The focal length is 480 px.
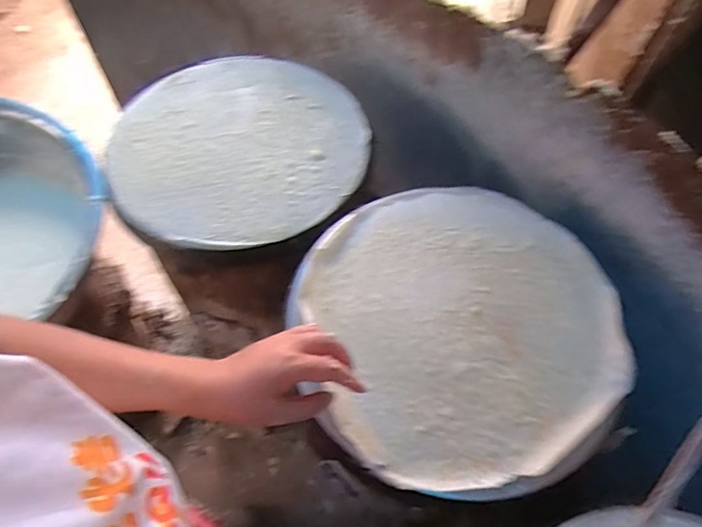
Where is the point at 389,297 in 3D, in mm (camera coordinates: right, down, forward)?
(45, 40, 559)

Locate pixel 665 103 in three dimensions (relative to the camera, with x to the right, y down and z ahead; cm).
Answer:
(70.3, -35.7, 106.4)

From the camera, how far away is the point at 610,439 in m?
0.500

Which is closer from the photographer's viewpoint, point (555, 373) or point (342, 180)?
point (555, 373)

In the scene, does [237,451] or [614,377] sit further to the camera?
[237,451]

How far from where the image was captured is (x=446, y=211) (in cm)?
62.9

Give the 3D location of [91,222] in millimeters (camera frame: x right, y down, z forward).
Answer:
(-409, -65, 749)

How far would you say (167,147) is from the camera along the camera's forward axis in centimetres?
69.8

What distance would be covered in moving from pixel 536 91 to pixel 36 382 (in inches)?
25.43

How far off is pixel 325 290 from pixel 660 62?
550 mm

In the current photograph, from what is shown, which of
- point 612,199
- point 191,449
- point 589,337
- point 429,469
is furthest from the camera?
point 191,449

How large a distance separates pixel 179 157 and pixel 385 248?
334 millimetres

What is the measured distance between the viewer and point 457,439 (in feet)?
1.562

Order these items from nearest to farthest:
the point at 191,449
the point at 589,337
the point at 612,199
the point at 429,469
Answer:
1. the point at 429,469
2. the point at 589,337
3. the point at 612,199
4. the point at 191,449

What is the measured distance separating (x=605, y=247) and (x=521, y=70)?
273 mm

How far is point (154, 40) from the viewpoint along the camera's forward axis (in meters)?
1.054

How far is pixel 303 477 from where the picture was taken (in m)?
1.269

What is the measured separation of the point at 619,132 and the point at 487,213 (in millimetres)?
178

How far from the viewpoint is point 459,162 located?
34.38 inches

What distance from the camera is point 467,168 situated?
2.847ft

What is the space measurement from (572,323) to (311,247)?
0.321 m

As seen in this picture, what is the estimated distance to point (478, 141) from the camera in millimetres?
815

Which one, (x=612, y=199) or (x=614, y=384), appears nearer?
(x=614, y=384)
